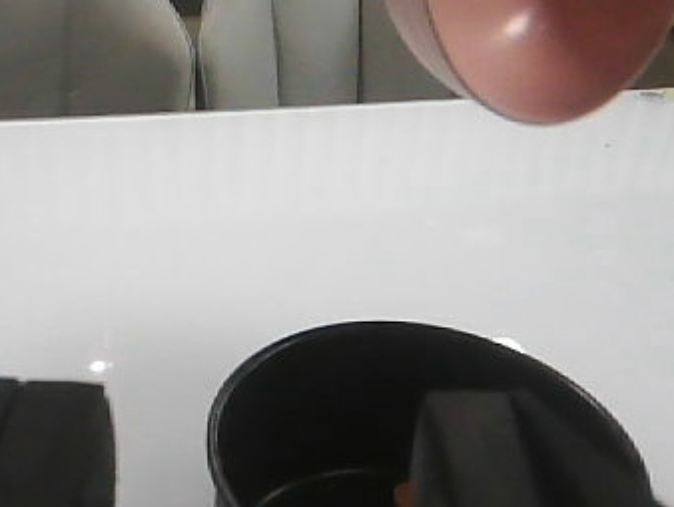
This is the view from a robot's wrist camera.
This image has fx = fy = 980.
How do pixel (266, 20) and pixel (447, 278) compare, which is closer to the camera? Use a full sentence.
When pixel (266, 20) and pixel (447, 278) are compared by distance to the camera, the closer is pixel (447, 278).
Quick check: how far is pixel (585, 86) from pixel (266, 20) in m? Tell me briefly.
The Euclidean distance from pixel (585, 86) to pixel (266, 20) measures 0.844 m.
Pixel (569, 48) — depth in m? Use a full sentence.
Seen from the camera, pixel (569, 48) lies at a depth of 0.374 m.
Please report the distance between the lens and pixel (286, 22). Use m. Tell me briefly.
In camera coordinates, pixel (286, 22) has a depth of 1.183 m.
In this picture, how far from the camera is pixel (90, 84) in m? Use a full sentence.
From the viewpoint of this photo, pixel (90, 84) is 1.091 m away.
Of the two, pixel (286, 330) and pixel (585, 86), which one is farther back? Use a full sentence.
Seen from the camera, of pixel (286, 330) and pixel (585, 86) the further one is pixel (286, 330).
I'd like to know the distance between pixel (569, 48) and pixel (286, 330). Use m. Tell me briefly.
From pixel (569, 48) to pixel (286, 330) it is 0.289 m.
